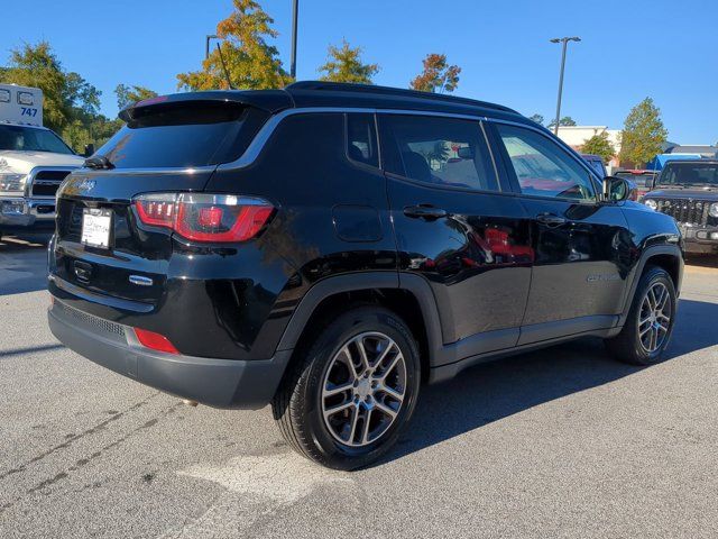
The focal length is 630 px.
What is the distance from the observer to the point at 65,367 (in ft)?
14.7

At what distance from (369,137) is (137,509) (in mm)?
2078

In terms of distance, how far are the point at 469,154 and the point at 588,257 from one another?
3.95 ft

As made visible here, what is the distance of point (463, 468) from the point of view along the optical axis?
321cm

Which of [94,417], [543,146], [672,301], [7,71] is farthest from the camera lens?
[7,71]

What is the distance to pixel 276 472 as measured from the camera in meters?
3.10

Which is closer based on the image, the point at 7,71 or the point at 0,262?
the point at 0,262

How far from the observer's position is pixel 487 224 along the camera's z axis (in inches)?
143

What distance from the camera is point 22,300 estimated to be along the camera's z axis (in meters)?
6.62

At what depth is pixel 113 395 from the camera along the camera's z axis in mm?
3988

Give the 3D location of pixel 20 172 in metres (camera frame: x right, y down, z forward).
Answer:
(-5.35, -1.54, 9.94)

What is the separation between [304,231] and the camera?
2807 millimetres

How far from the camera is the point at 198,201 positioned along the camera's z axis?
267 centimetres

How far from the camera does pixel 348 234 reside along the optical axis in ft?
9.70

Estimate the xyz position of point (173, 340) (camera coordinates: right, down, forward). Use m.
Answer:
(-0.80, 0.31, 2.71)

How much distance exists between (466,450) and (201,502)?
143 centimetres

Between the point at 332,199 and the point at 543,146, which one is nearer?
the point at 332,199

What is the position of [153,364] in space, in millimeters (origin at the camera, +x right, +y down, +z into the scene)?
(-906, 417, 2764)

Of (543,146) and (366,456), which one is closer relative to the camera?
(366,456)

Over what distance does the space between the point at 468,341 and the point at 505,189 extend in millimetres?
987

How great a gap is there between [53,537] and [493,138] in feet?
10.3

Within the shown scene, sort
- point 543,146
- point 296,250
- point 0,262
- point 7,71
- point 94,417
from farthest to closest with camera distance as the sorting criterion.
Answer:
point 7,71, point 0,262, point 543,146, point 94,417, point 296,250

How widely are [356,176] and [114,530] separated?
74.3 inches
